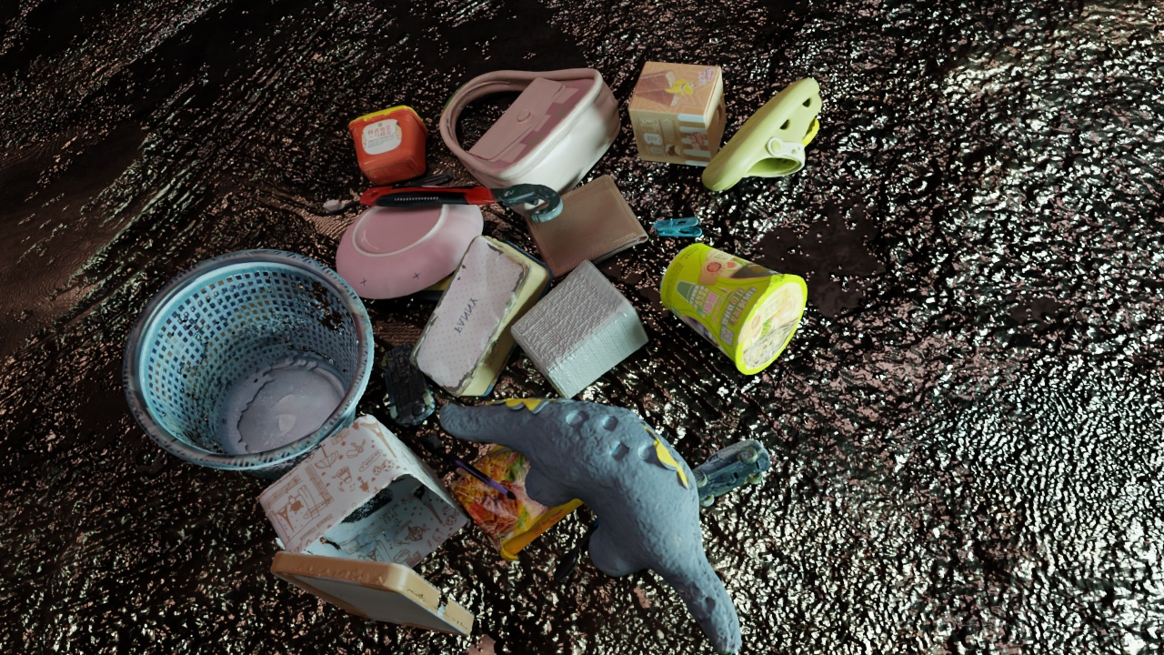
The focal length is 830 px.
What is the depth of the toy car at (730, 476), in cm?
81.6
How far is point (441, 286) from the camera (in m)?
0.953
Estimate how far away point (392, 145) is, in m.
1.064
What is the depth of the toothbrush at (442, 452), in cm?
85.6
